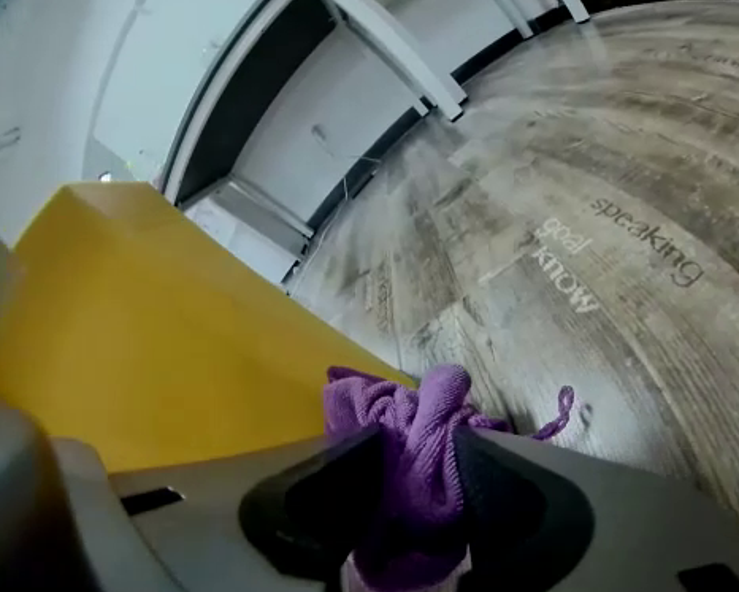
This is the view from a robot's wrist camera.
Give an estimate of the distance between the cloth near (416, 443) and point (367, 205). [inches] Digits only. 35.1
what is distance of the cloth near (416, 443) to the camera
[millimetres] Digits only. 90
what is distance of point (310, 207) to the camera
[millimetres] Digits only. 1692
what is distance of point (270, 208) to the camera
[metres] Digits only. 1.627
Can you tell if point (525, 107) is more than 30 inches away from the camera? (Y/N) N.
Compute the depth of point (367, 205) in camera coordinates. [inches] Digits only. 34.8
